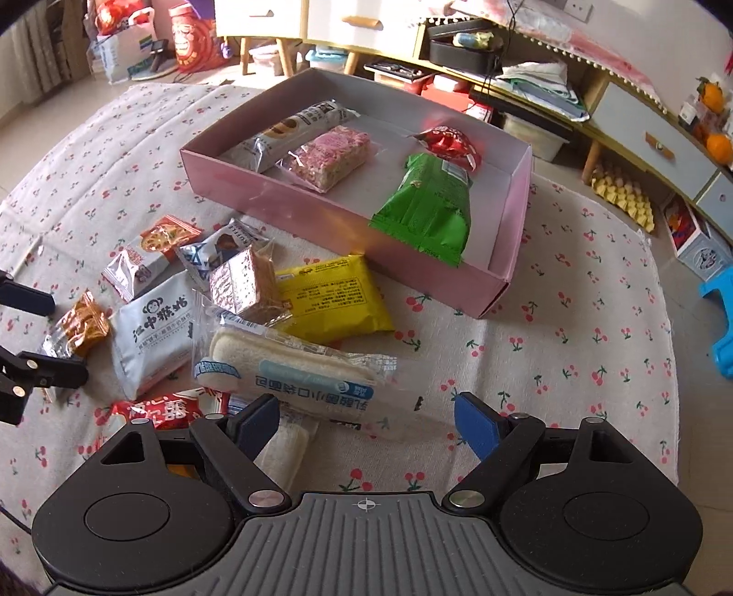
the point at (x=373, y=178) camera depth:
27.5 cm
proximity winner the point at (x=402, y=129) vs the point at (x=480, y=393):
The point at (x=480, y=393)
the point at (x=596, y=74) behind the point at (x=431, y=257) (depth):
43.1 cm
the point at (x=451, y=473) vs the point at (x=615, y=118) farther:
The point at (x=615, y=118)
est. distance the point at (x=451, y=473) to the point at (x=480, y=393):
5.2 cm
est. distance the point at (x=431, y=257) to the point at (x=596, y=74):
99.9 cm
